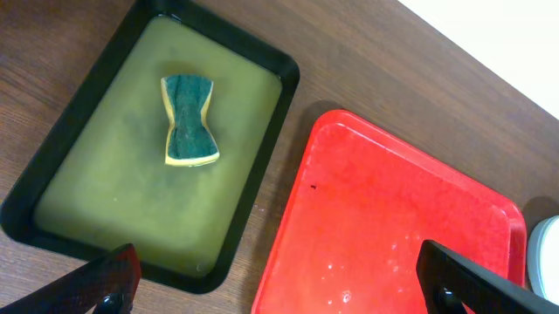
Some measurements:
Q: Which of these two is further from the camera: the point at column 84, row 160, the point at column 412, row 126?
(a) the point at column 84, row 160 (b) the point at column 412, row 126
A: (b) the point at column 412, row 126
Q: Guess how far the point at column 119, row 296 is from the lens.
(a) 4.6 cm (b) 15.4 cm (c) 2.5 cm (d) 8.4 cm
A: (d) 8.4 cm
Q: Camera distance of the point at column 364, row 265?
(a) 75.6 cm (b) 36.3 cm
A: (b) 36.3 cm
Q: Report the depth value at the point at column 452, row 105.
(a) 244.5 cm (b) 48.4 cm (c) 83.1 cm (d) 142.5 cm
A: (b) 48.4 cm
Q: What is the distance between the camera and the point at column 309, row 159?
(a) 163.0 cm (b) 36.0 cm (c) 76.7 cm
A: (b) 36.0 cm
